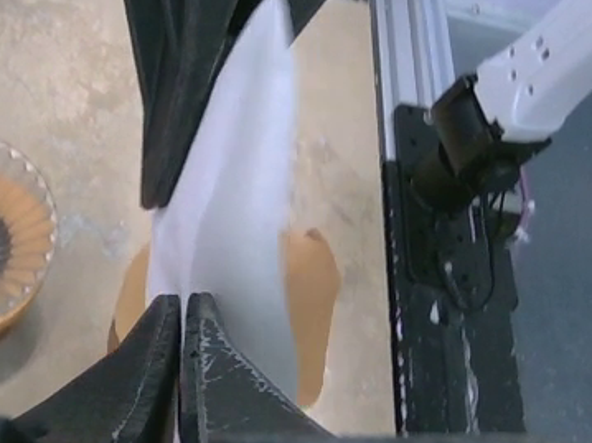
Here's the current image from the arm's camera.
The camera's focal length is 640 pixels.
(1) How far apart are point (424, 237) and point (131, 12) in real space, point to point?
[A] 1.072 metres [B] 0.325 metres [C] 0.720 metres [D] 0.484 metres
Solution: [D]
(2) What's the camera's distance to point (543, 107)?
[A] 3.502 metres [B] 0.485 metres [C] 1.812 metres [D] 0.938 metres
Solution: [B]
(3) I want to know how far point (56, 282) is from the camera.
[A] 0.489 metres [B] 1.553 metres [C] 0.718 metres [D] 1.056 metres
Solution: [A]
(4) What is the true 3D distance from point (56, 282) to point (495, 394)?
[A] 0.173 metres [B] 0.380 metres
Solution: [B]
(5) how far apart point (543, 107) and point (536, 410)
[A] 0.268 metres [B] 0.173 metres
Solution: [A]
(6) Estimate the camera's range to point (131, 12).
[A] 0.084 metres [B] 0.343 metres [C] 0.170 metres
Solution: [C]
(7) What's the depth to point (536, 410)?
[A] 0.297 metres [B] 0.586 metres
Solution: [B]
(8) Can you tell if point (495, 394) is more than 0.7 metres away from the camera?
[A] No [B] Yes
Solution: [A]
